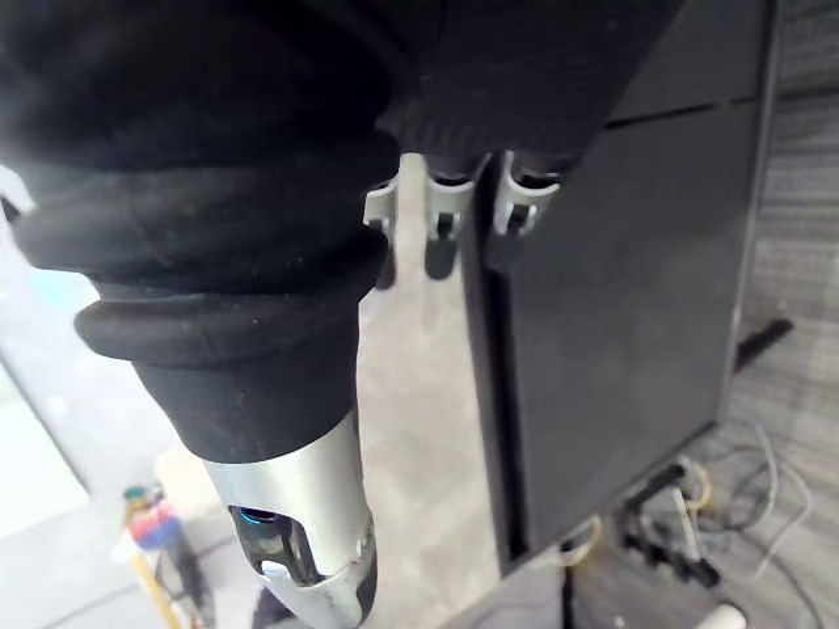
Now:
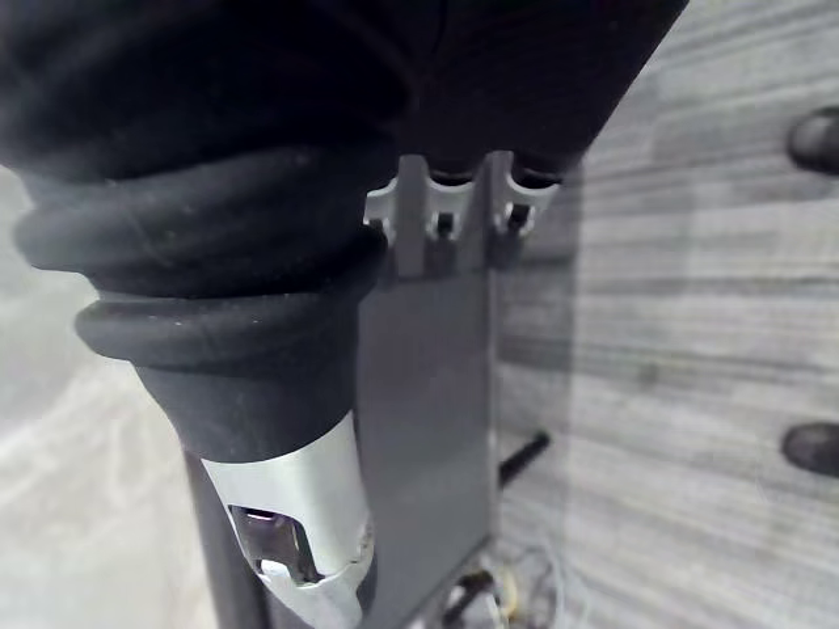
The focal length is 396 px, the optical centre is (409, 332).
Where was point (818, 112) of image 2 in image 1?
out of view
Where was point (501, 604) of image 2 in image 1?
[690, 499]
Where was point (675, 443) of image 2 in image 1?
out of view
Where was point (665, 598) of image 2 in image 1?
out of view
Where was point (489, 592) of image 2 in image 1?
[677, 487]
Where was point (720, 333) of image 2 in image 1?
out of view
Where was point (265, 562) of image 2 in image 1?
on the gripper
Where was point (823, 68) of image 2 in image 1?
out of view
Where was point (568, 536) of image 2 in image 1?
[795, 436]
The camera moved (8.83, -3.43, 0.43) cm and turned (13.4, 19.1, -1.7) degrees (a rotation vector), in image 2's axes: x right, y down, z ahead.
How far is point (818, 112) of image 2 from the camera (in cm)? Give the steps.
Same point in image 1: out of view, so can't triangulate
Depth ~ 41.9 cm
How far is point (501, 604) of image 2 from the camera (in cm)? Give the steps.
Same point in image 1: (690, 499)
Lens distortion: small
With the camera's turn undone = (690, 499) rotated by (-13.4, -19.1, 1.7) degrees = (540, 589)
Disparity in x = 540 - 501 = 39 px
Pixels from centre = 540 - 409 = 131 px
Depth = (focal length * move right - pixels from centre * move ahead) / disparity = (396 * 8.83 - 131 * 0.43) / 39 = (3496.68 - 56.33) / 39 = 3440.35 / 39 = 88.2 cm
